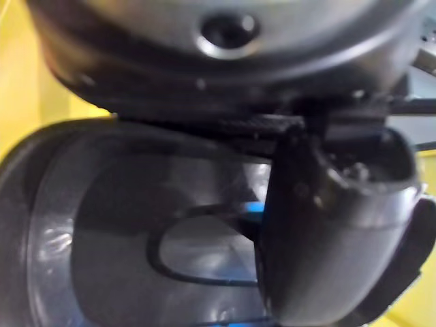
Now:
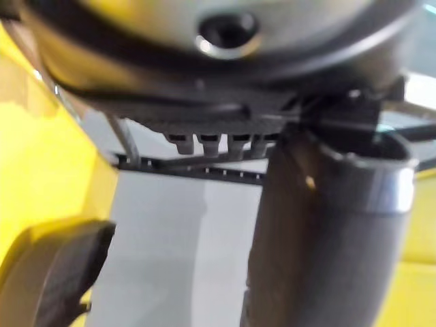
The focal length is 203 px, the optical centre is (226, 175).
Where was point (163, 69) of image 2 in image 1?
on the gripper
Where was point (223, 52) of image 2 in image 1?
moved
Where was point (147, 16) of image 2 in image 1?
moved
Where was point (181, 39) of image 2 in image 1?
moved
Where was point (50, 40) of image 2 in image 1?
on the gripper
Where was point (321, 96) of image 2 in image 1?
on the gripper
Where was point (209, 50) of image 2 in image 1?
moved
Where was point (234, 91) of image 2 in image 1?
on the gripper
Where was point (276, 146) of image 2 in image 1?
on the gripper
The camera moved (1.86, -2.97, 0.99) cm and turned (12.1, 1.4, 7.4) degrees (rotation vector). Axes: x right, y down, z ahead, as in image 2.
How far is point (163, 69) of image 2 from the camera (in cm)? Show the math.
Match in image 1: it moves with the camera, so can't triangulate
Estimated depth ~ 5.0 cm
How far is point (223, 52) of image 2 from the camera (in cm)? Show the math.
Match in image 1: it moved, so can't triangulate
Estimated depth ~ 4.8 cm
